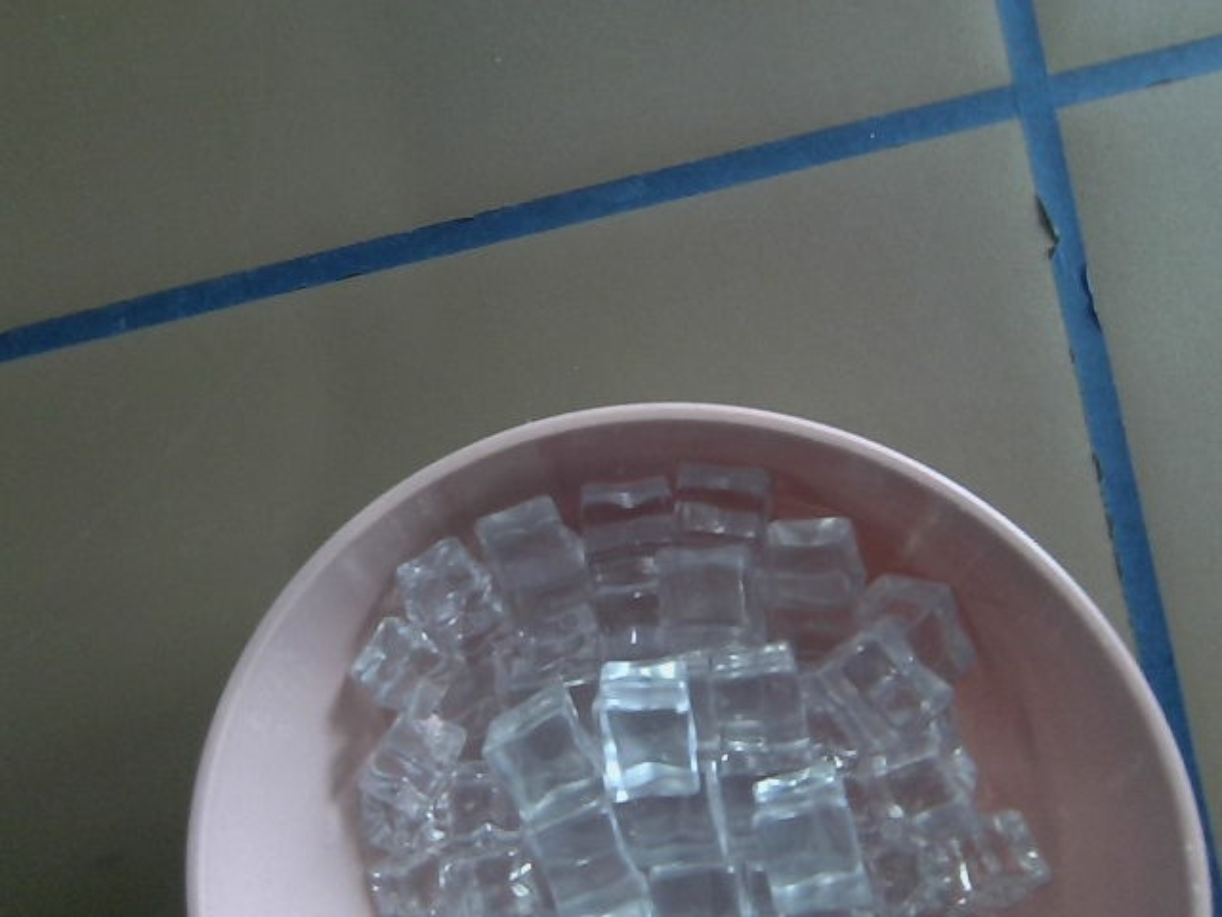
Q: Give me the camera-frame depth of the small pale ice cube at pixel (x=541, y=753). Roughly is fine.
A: approximately 22 cm
